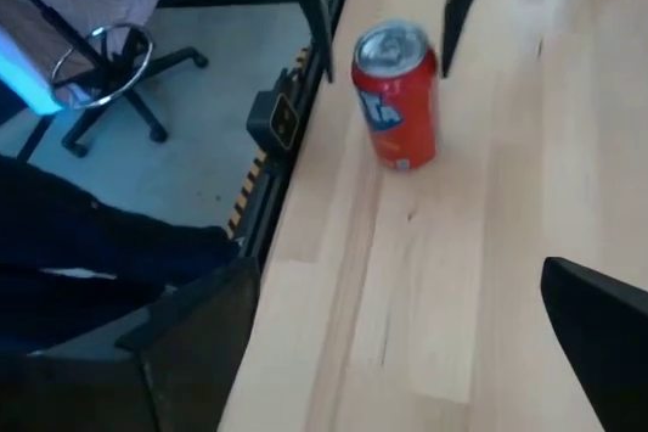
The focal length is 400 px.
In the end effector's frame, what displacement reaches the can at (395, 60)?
0.4 in to the right, 2.3 in up, 7.9 in forward
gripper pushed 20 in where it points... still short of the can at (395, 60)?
nope
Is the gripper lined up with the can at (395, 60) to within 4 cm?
nope
